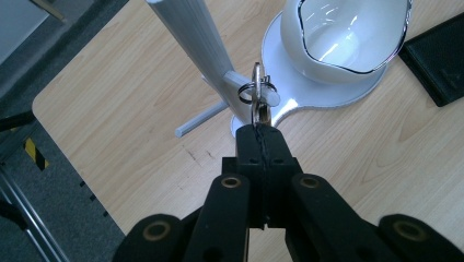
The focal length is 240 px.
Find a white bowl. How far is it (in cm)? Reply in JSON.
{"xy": [344, 35], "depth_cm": 31.9}
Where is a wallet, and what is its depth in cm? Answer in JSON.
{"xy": [430, 54], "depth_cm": 29.6}
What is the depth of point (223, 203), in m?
0.063
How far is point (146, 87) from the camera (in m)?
0.374
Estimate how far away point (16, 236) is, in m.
1.058
